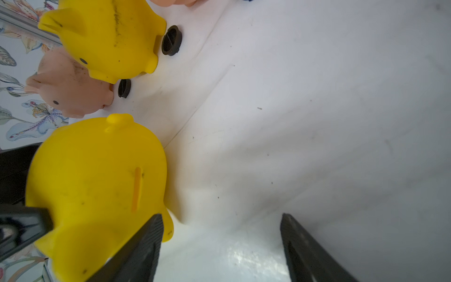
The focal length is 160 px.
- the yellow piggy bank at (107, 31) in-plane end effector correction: 12.2 centimetres left, 10.5 centimetres up
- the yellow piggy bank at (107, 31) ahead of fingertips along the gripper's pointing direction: 13.2 centimetres
